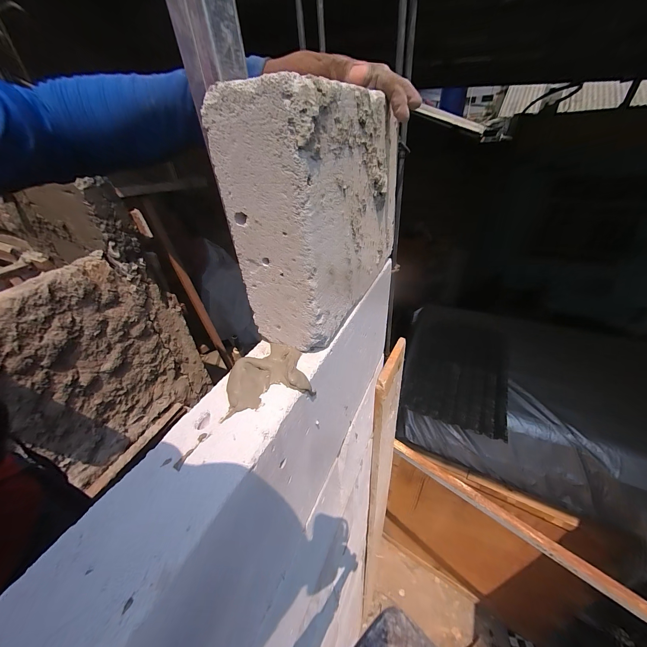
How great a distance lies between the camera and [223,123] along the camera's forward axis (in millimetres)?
172

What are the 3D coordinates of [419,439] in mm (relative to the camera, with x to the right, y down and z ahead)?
(690, 837, 1964)

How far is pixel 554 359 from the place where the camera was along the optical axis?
6.401 ft

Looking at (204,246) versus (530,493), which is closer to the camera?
(530,493)

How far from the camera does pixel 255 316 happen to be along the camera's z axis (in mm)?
265

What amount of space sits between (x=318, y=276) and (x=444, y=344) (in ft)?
7.449

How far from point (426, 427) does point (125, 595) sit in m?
2.023

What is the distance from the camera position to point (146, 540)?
5.86 inches

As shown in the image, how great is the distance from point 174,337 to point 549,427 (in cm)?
209.5

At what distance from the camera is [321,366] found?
25.5 cm

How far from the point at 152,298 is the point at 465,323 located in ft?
7.619

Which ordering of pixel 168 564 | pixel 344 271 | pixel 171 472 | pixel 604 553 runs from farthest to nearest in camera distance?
pixel 604 553
pixel 344 271
pixel 171 472
pixel 168 564

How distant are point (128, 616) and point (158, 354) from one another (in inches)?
44.57

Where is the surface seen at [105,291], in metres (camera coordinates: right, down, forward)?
(-0.716, -0.104, 0.894)

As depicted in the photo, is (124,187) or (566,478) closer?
(124,187)

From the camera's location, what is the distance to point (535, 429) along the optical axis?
163.0cm

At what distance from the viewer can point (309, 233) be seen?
191 mm

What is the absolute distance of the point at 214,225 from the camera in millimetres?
2058

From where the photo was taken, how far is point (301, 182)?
6.81 inches

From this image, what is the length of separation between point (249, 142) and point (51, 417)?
1.088 m

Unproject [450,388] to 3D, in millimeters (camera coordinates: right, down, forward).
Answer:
(883, 451, 1889)

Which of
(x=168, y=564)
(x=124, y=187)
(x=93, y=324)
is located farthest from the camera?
(x=124, y=187)

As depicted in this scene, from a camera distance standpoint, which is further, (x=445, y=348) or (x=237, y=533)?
(x=445, y=348)
